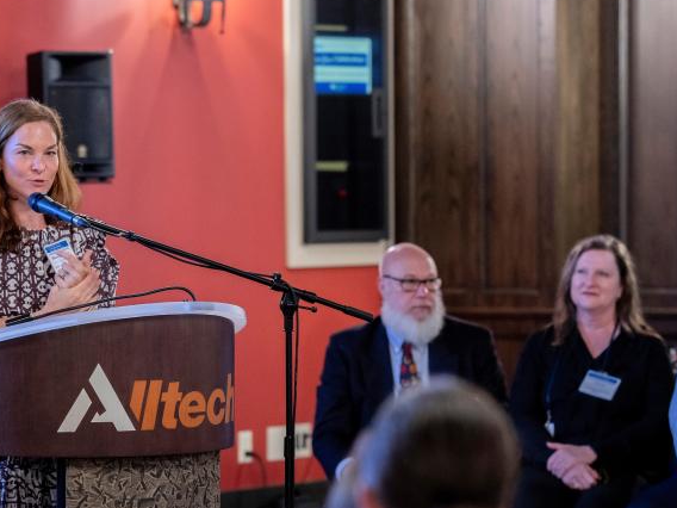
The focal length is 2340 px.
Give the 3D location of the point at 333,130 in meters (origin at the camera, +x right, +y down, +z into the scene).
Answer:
(-0.03, -0.59, 11.18)

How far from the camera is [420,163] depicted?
38.1 feet

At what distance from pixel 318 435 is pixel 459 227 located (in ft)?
12.3

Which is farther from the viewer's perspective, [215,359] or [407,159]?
[407,159]

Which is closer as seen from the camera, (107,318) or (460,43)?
(107,318)

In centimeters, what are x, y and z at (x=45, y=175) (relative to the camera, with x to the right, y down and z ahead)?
(-62, -16, 494)

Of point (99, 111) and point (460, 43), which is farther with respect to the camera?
point (460, 43)

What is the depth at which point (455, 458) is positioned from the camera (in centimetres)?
204

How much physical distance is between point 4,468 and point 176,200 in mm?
5733

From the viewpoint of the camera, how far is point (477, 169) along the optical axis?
11.5 m

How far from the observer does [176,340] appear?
450 cm

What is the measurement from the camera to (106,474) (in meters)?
4.47

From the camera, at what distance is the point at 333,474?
25.8 ft

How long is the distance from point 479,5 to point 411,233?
3.84 ft

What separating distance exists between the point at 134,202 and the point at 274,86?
1.09 metres

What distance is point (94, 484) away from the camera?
175 inches

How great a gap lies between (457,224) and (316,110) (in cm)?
101

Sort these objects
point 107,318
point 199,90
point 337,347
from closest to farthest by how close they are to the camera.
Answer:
point 107,318
point 337,347
point 199,90

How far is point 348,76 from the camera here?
11248mm

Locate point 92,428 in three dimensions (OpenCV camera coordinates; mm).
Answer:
(-454, 322, 4329)

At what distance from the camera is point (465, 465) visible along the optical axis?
2.05m

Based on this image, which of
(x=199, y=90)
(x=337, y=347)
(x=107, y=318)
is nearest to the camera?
(x=107, y=318)

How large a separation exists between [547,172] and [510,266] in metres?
0.52
